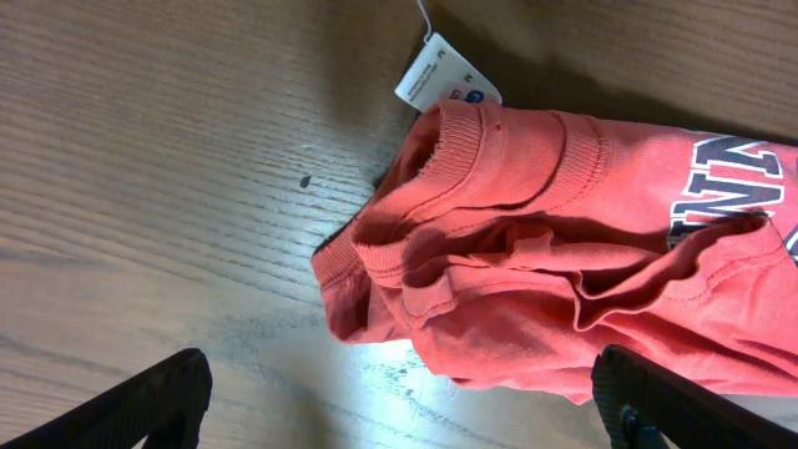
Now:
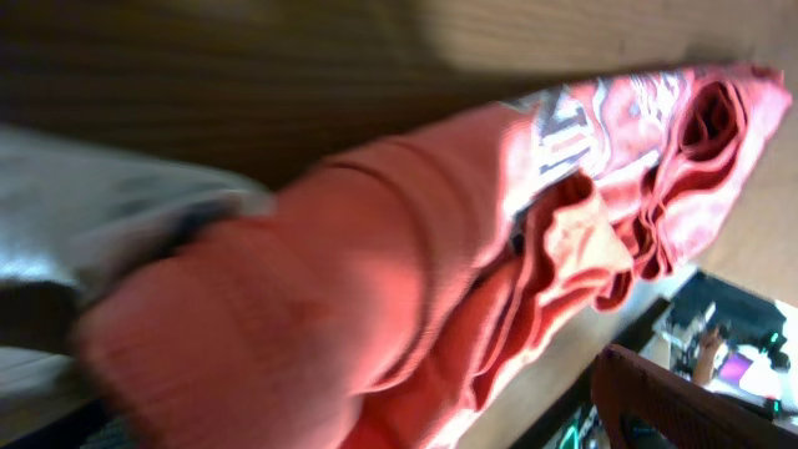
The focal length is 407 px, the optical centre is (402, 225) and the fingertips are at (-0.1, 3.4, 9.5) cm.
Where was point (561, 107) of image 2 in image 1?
[742, 147]
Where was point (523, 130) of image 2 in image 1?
[683, 142]
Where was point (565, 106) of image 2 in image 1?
[749, 148]
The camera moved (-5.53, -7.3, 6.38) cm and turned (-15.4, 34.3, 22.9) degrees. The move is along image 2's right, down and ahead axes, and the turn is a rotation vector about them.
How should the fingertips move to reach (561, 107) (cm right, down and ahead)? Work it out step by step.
Same point in image 1: (742, 147)
Lens distortion: small
Without the rotation = (742, 147) rotated by (15.4, -34.3, -22.9) degrees = (396, -13)
Disparity in x = 396 − 561 = -165 px
Pixels from centre = 396 − 402 = -6 px
Depth = (focal length × move right − pixels from centre × move ahead) / disparity = (407 × (-5.53) − (-6) × 6.38) / (-165) = (-2250.71 − (-38.28)) / (-165) = -2212.43 / (-165) = 13.4 cm
Right of the camera = (x − centre x) × depth / focal length = (561 − 402) × 13.4 / 407 = 5.2 cm
Down from the camera = (y − centre y) × depth / focal length = (107 − 225) × 13.4 / 407 = -3.9 cm
Offset = (right, down, depth) − fingertips = (5.2, -3.9, 13.4) − (-0.1, 3.4, 9.5) = (5.3, -7.3, 3.9) cm
Between the fingers? no
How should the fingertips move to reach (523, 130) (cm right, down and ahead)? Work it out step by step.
Same point in image 1: (683, 142)
Lens distortion: small
Without the rotation = (683, 142) rotated by (15.4, -34.3, -22.9) degrees = (352, -10)
Disparity in x = 352 − 523 = -171 px
Pixels from centre = 352 − 402 = -50 px
Depth = (focal length × move right − pixels from centre × move ahead) / disparity = (407 × (-5.53) − (-50) × 6.38) / (-171) = (-2250.71 − (-319)) / (-171) = -1931.71 / (-171) = 11.3 cm
Right of the camera = (x − centre x) × depth / focal length = (523 − 402) × 11.3 / 407 = 3.4 cm
Down from the camera = (y − centre y) × depth / focal length = (130 − 225) × 11.3 / 407 = -2.6 cm
Offset = (right, down, depth) − fingertips = (3.4, -2.6, 11.3) − (-0.1, 3.4, 9.5) = (3.5, -6.0, 1.8) cm
Between the fingers? no
